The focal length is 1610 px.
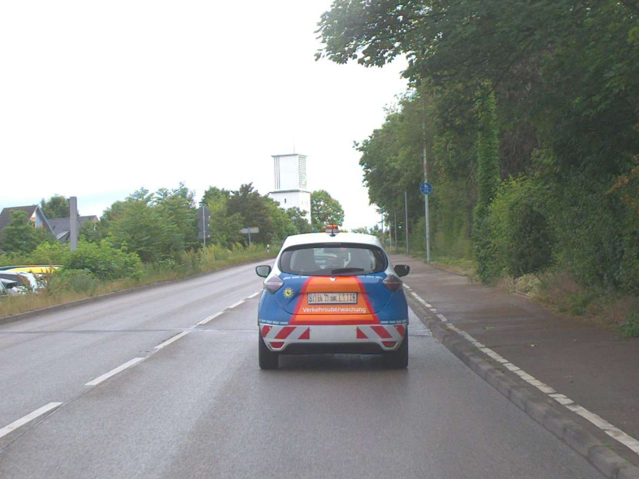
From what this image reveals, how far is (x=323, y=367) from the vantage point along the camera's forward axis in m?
17.2

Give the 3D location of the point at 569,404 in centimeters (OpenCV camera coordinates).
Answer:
(208, 137, 1343)

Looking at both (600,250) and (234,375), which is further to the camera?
(600,250)

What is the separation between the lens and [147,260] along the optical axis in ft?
162

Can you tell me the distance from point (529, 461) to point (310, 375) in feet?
21.8

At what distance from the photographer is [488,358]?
18455 millimetres

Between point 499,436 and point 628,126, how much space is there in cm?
1533

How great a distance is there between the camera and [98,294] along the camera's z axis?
3951cm

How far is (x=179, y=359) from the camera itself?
20.1 m

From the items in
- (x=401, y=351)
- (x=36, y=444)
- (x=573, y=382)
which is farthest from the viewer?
(x=401, y=351)

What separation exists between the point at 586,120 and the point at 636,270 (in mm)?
2683

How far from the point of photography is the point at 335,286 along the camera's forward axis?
1724cm

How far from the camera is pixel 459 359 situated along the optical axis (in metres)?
19.7

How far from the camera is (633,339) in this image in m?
20.0

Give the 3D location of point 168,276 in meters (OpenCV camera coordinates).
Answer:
(-5.03, 1.21, 53.49)

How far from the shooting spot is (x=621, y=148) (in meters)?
26.7

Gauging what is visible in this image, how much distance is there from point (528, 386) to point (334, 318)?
2885 mm

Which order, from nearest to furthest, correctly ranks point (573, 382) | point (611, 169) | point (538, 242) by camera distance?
point (573, 382) → point (611, 169) → point (538, 242)

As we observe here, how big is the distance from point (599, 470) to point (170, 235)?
1960 inches

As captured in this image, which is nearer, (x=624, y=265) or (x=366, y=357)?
(x=366, y=357)

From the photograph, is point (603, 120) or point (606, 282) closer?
point (603, 120)

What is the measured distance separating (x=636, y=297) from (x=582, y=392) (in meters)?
9.54

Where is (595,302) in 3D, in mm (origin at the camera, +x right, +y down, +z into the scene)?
(4351, 995, 25543)
